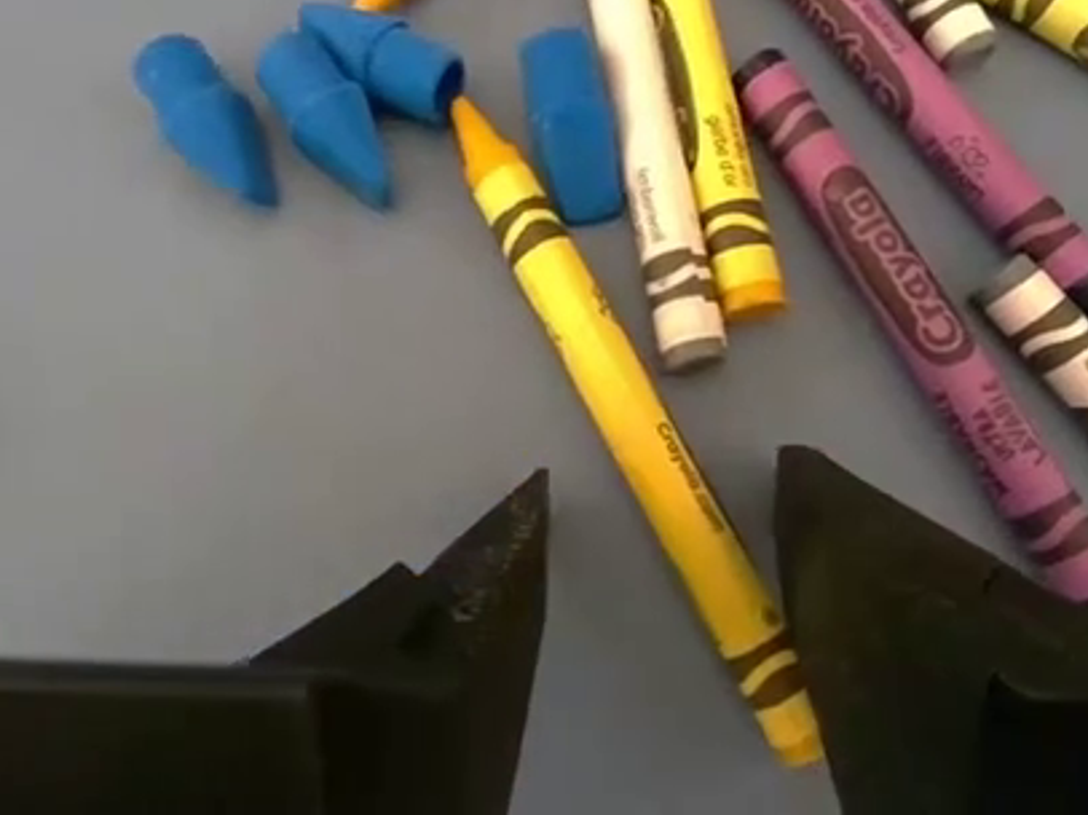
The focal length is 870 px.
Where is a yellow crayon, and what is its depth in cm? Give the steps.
Location: (684, 510)
Opposite edges: (459, 100), (817, 757)
Span in the image = sqrt((817 - 459)^2 + (757 - 100)^2) = 748 px
Real span ≈ 9.3 cm
Distance = focal length * real span / span in the image = 870 * 9.3 / 748 = 10.8 cm
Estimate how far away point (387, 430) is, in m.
0.11
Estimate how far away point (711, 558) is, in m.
0.10
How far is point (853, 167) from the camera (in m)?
0.11
